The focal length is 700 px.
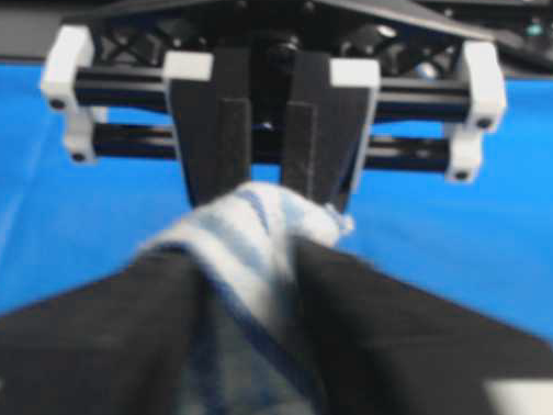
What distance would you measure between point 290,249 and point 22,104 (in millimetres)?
574

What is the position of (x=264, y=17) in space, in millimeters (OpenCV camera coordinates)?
(-4, -59, 216)

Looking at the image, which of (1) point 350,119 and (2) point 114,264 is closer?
(1) point 350,119

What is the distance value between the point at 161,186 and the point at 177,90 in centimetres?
38.2

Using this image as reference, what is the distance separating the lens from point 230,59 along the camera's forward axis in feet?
0.663

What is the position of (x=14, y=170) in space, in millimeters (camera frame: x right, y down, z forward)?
(-221, -31, 579)

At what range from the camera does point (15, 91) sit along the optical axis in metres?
0.662

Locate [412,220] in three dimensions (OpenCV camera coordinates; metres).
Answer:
(0.108, 0.010, 0.562)

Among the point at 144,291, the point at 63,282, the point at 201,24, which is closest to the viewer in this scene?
the point at 144,291

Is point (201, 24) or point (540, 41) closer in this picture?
point (201, 24)

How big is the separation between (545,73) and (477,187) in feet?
0.780

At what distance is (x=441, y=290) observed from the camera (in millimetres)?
510

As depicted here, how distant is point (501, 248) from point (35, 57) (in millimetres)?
491

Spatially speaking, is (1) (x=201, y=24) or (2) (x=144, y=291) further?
(1) (x=201, y=24)

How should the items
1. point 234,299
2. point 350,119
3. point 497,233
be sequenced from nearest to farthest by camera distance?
point 234,299 → point 350,119 → point 497,233

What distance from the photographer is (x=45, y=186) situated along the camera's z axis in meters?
0.567

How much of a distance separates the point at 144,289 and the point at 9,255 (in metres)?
0.452

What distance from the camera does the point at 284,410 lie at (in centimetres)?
12.3

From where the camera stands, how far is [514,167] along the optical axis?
617 millimetres

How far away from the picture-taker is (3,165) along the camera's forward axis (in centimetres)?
58.3

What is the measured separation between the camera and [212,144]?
191 mm

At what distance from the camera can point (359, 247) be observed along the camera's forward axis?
0.536m

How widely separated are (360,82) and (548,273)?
38.3 cm
